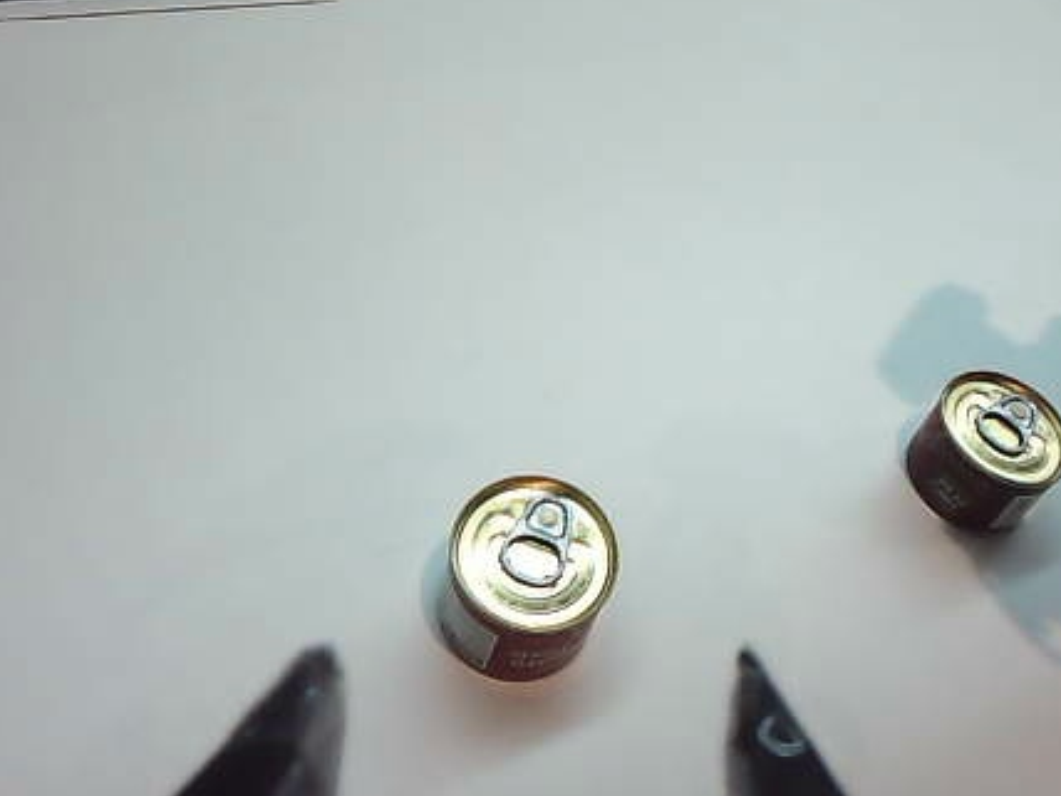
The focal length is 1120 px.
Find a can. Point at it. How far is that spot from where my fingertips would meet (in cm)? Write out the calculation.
Where the fingertips would meet: at (533, 694), depth ≈ 9.5 cm
Can: at (531, 581), depth ≈ 34.8 cm
Forward = object depth - fingertip depth = 34.8 - 9.5 = 25.3 cm
Right of the fingertips ≈ -2.5 cm
Down from the fingertips ≈ 6.7 cm
Distance = sqrt(forward^2 + right^2 + down^2) = sqrt(25.3^2 + (-2.5)^2 + 6.7^2) = 26.3 cm
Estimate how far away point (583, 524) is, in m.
0.367
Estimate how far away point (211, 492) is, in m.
0.384
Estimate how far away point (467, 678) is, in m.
0.362
